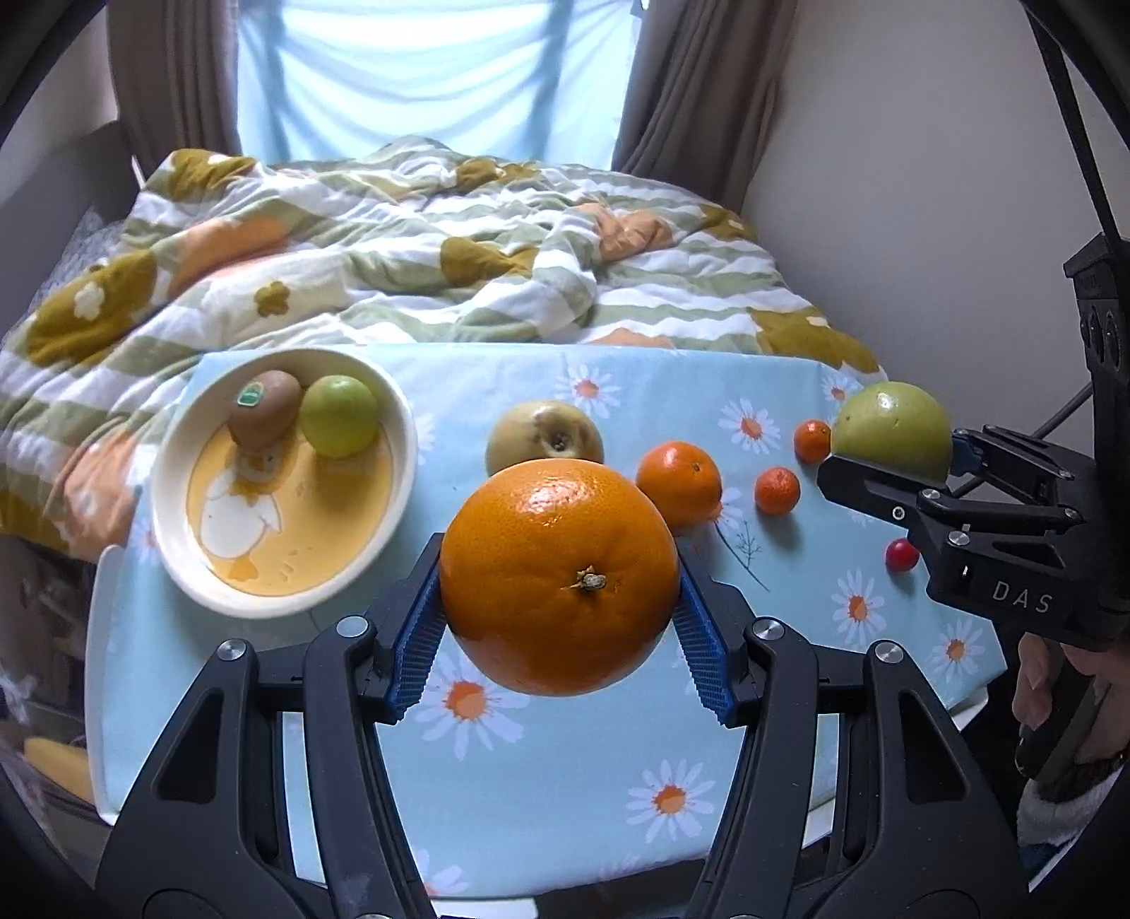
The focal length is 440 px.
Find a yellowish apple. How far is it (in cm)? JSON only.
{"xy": [544, 435], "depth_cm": 24.1}
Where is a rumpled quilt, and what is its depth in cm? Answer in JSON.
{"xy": [438, 269], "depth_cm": 66.7}
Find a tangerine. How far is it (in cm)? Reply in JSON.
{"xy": [680, 485], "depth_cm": 25.4}
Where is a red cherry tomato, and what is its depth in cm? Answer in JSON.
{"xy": [901, 553], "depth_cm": 27.3}
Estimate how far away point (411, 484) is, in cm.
23.3
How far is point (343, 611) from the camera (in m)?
0.214
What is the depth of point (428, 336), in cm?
59.9
